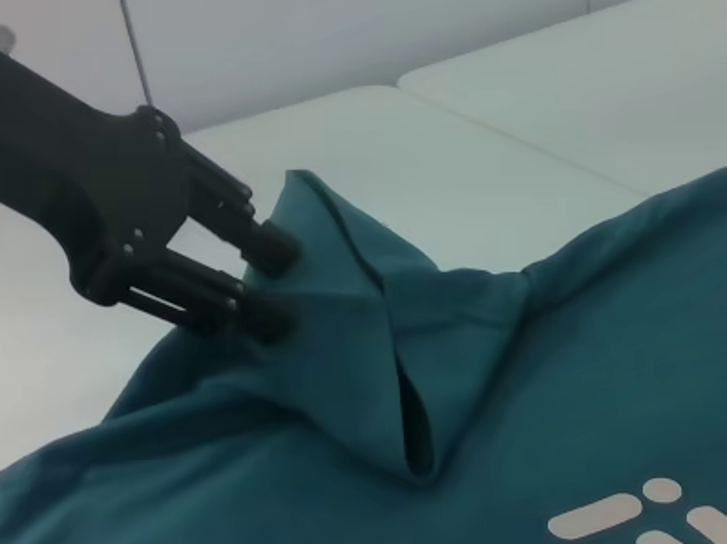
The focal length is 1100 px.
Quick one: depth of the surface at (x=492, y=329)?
Estimated at 481 millimetres.
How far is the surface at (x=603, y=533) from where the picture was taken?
Its depth is about 371 millimetres.
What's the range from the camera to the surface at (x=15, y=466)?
Looks like 465 millimetres.
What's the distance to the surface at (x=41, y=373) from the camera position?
The depth is 548 millimetres.
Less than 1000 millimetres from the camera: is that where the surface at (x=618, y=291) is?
Yes.
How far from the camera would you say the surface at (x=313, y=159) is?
Approximately 742 millimetres.
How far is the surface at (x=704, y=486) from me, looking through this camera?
I'd estimate 382 millimetres.
